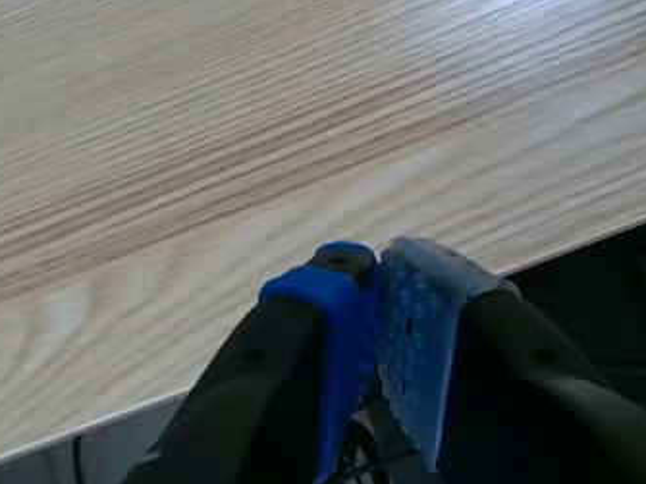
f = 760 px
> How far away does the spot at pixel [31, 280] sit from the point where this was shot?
About 19.0 centimeters
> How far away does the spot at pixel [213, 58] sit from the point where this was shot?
About 19.3 centimeters
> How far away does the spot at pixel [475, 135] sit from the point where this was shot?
About 18.3 centimeters
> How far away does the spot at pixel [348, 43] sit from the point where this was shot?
About 19.0 centimeters
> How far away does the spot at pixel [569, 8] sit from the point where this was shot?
About 18.5 centimeters
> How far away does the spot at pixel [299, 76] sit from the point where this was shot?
About 19.0 centimeters
